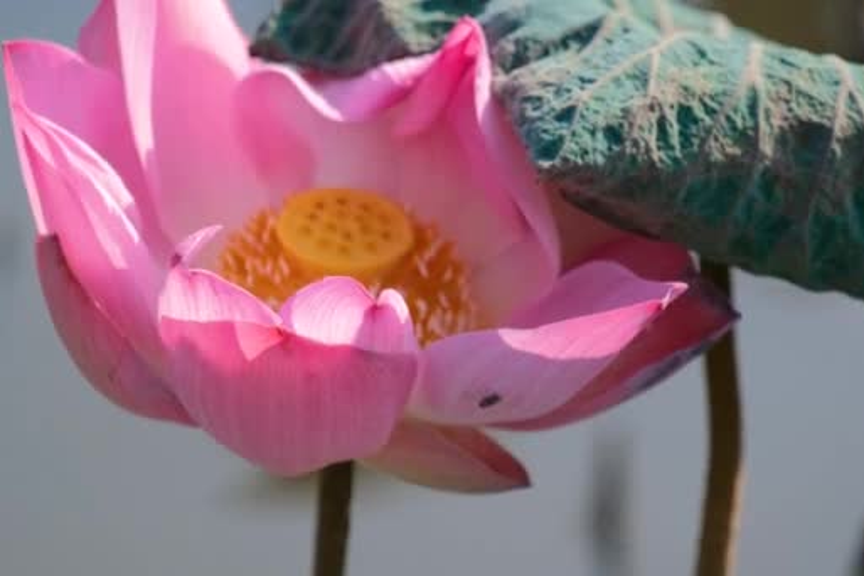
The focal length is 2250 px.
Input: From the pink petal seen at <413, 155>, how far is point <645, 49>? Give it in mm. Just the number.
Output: 74
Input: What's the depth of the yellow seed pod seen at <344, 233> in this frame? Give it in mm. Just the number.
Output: 494
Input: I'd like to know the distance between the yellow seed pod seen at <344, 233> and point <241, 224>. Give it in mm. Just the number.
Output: 35
